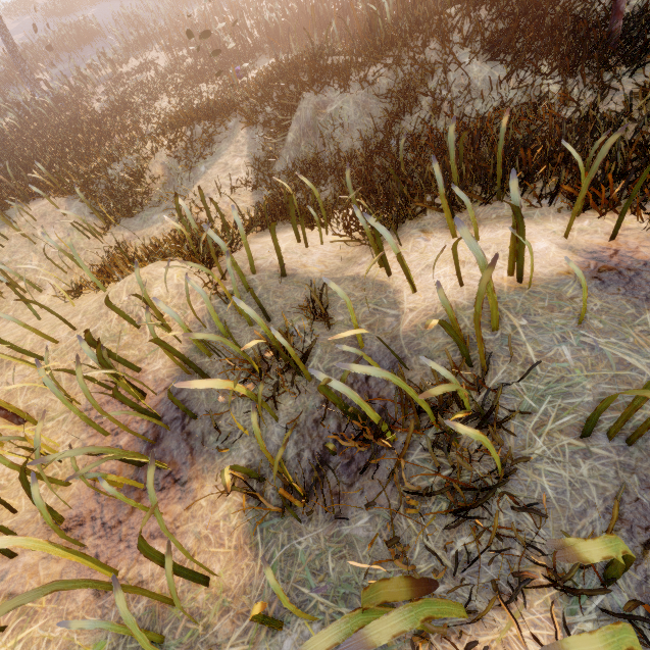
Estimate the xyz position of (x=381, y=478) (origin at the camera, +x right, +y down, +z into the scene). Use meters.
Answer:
(0.41, 1.12, 2.38)

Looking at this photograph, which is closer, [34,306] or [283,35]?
[34,306]

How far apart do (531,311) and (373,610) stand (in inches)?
93.3

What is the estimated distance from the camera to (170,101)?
12990 mm

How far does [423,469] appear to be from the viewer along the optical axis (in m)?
2.26

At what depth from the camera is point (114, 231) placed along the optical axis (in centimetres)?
849

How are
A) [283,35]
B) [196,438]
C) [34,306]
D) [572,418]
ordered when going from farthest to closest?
[283,35] → [34,306] → [196,438] → [572,418]

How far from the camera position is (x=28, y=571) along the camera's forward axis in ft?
8.74

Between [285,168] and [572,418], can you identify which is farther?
[285,168]

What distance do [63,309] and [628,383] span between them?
8.33 m

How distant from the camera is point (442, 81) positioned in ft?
19.6

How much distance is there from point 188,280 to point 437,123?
5420 millimetres

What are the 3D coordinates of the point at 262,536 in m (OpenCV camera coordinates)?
(-0.45, 1.55, 2.39)

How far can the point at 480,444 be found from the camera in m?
2.17

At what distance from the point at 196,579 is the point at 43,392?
11.6 feet

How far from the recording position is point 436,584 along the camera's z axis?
96cm

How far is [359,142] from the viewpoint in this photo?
6.90 m

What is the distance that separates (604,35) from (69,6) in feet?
160

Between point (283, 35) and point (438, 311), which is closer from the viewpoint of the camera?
point (438, 311)

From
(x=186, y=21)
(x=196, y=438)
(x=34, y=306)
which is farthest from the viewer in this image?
(x=186, y=21)

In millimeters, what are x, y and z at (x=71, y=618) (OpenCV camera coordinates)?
(-1842, 2143, 2372)

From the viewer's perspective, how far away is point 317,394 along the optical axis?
3.03 metres

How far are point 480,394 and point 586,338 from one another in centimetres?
88
